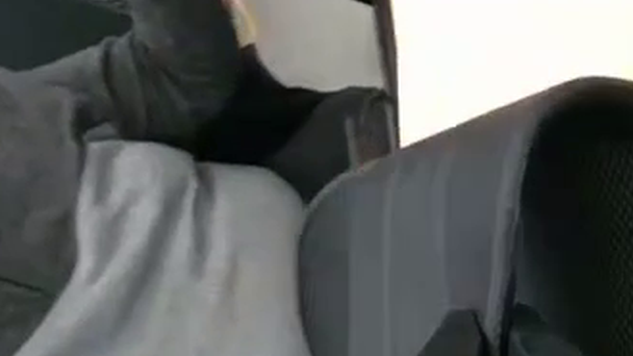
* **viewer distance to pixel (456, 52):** 15.2in.
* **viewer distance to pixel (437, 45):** 15.8in.
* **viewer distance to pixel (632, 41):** 11.4in.
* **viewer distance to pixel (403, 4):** 17.0in.
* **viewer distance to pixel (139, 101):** 24.5in.
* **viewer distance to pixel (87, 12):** 88.1in.
